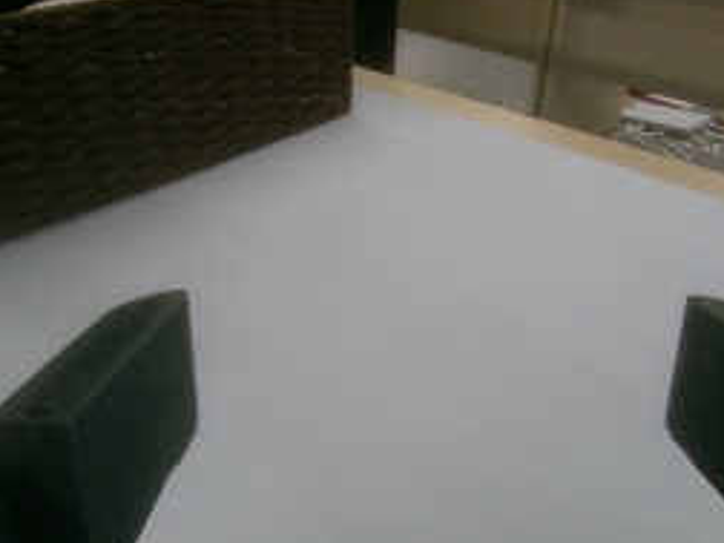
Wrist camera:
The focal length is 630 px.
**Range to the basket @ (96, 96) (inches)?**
15.1 inches, roughly.

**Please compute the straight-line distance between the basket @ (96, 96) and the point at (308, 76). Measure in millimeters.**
Roughly 177 millimeters in a straight line.

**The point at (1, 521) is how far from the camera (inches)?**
The camera is 2.6 inches from the point at (1, 521).

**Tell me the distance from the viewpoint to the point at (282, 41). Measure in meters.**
That's 0.475 meters.

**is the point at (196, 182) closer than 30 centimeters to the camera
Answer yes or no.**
No.

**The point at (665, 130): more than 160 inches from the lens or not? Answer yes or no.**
No.

